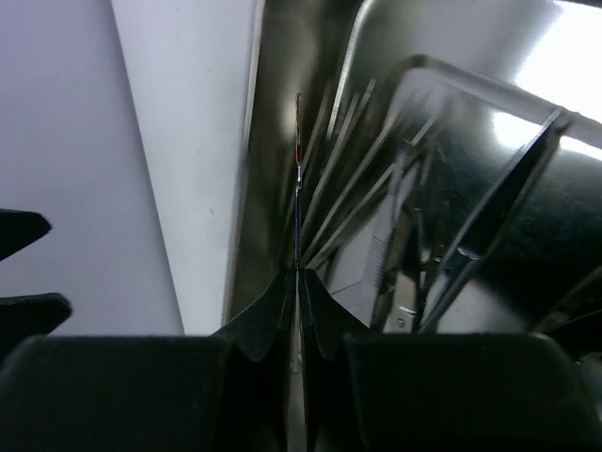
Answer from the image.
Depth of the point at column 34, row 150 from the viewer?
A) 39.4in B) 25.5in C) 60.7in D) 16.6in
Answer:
D
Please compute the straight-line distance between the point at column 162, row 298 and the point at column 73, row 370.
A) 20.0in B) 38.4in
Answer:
A
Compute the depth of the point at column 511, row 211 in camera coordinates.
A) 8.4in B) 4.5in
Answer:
B
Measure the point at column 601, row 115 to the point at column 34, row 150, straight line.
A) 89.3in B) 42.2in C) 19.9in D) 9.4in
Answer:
C
